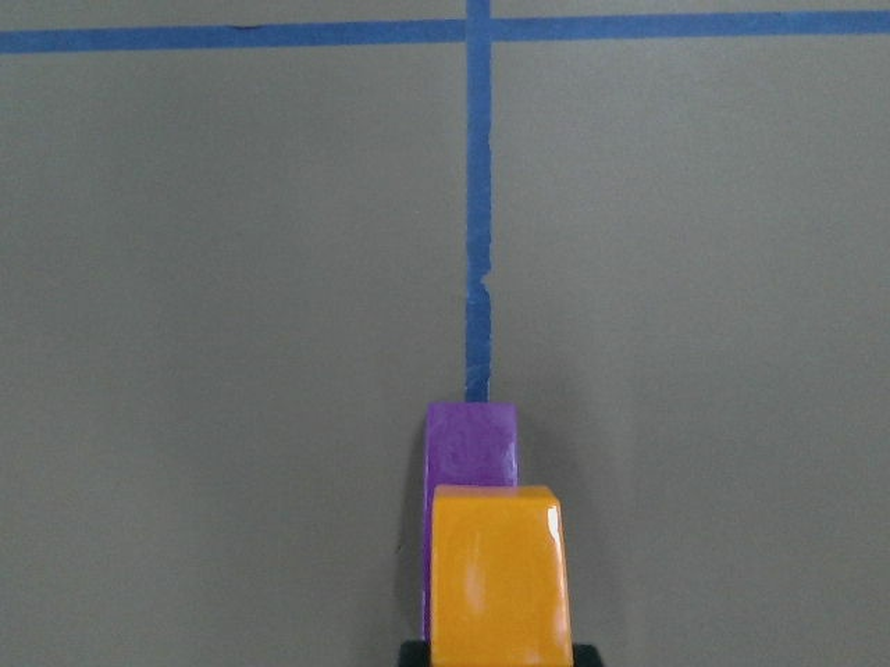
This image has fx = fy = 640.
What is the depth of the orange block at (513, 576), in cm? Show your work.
Actual span ~ 3.3 cm
Opposite edges: (431, 576), (565, 576)
Apparent span = 565 - 431 = 134 px
Depth = focal length * actual span / apparent span = 640 * 3.3 / 134 = 15.8 cm
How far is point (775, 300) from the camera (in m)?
0.246
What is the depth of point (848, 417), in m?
0.240
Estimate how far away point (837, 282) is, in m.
0.245
